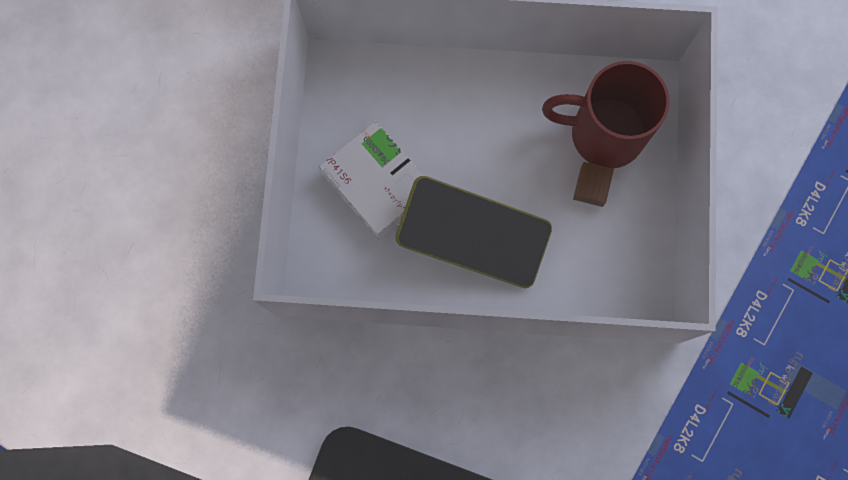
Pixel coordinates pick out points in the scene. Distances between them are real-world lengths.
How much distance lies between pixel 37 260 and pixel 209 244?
17.4 centimetres

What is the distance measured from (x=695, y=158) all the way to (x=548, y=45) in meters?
0.193

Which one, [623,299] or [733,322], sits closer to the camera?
[623,299]

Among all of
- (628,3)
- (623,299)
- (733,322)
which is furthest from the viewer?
(733,322)

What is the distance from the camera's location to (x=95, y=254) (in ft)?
3.102

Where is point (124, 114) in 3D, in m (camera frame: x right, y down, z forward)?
(-0.312, -0.131, 0.975)

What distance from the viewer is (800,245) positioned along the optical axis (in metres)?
1.731

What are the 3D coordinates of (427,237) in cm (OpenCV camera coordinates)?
(0.3, -0.2, 89.4)

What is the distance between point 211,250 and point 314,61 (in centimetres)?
22.4

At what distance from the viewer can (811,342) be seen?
169.5 cm

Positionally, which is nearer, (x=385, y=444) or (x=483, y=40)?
(x=385, y=444)

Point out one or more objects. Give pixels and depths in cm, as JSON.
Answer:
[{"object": "phone", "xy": [473, 232], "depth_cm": 90.5}, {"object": "mug", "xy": [619, 109], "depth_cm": 96.3}]

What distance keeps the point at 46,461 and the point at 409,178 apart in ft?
1.456

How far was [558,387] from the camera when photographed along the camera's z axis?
914 millimetres

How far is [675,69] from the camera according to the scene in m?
0.975

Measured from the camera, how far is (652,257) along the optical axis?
0.936 meters

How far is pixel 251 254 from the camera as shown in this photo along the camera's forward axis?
0.944 metres

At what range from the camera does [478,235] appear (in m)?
0.906
